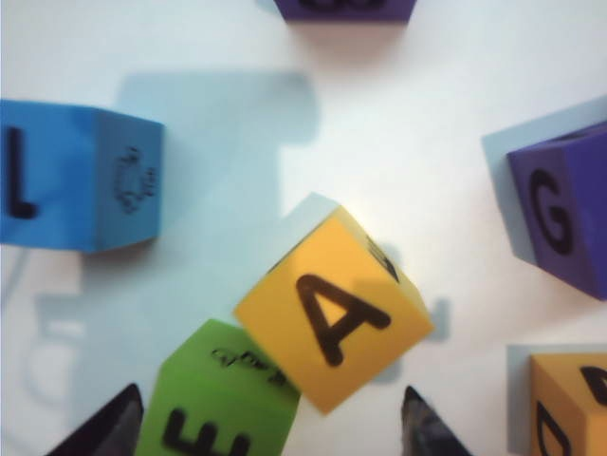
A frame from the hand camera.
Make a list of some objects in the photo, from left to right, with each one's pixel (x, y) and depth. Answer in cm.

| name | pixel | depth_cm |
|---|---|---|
| blue letter block | [83, 179] | 14.8 |
| green letter block | [217, 394] | 15.3 |
| yellow letter block | [335, 312] | 14.1 |
| purple letter block | [561, 181] | 13.3 |
| yellow letter block | [569, 392] | 15.3 |

